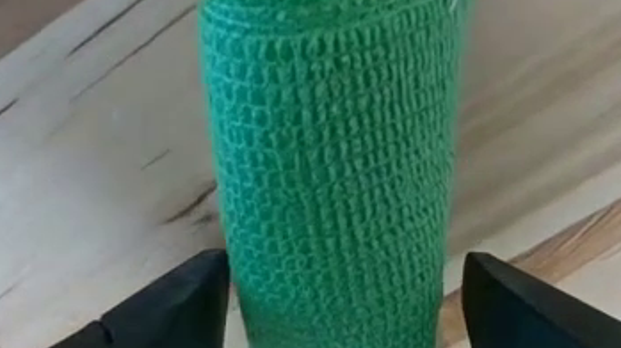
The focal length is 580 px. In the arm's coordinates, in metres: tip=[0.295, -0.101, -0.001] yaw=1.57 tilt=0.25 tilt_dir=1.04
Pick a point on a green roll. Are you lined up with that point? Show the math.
Green roll: at (333, 283)
Spot straight below the gripper: (354, 280)
Gap right in the image: about -0.009 m
Gap up in the image: about 0.013 m
Image right, in the arm's axes = (cos(yaw), sin(yaw)) = (cos(1.57), sin(1.57)) = (0.001, 1.000)
Image up, in the arm's axes = (-sin(yaw), cos(yaw)) = (-1.000, 0.001)
Move = gap right * image right + gap up * image up = -0.009 * (0.001, 1.000) + 0.013 * (-1.000, 0.001) = (-0.013, -0.009) m
Goal = tip + move = (0.295, -0.101) + (-0.013, -0.009) = (0.282, -0.110) m
Distance to move = sqrt((-0.013)^2 + (-0.009)^2) = 0.016 m
Lined up (within 0.02 m)? 0.016 < 0.02, so yes
